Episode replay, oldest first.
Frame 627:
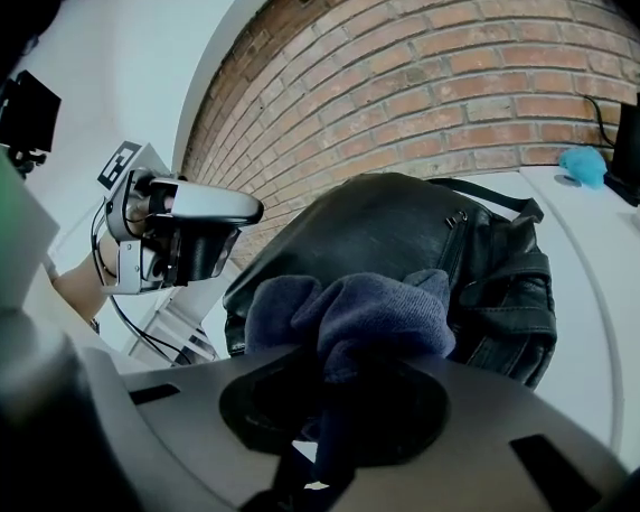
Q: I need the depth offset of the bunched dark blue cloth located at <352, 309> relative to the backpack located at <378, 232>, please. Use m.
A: -0.068
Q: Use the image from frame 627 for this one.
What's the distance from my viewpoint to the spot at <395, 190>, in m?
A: 0.183
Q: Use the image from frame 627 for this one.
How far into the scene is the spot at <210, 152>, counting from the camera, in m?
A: 0.827
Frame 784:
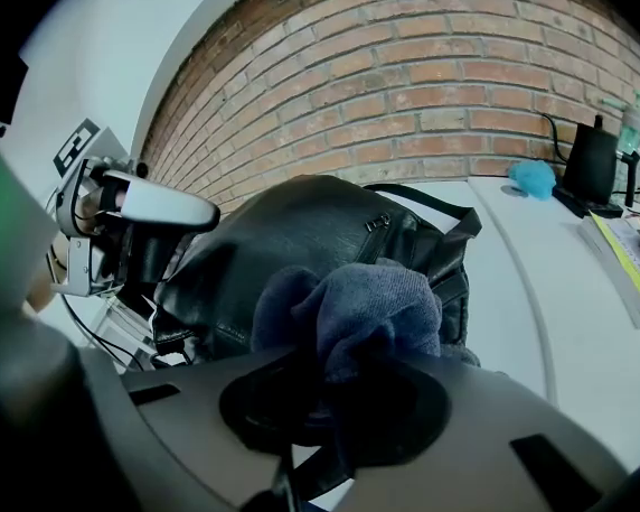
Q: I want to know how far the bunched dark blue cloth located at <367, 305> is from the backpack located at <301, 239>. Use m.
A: 0.106
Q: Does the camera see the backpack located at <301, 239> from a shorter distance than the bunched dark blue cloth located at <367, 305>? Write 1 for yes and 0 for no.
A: 0
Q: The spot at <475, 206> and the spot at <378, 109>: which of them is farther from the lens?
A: spot at <378, 109>
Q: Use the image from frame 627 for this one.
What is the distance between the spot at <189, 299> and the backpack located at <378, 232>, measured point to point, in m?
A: 2.750
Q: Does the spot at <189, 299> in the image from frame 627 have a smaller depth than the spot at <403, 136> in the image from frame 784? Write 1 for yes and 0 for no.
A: 0
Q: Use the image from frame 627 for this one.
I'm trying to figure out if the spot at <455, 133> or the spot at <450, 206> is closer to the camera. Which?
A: spot at <450, 206>
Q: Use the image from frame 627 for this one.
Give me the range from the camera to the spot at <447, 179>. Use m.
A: 0.322
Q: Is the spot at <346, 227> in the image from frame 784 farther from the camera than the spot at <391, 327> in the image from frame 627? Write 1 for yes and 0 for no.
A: 1
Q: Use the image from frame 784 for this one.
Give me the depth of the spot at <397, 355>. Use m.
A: 0.069
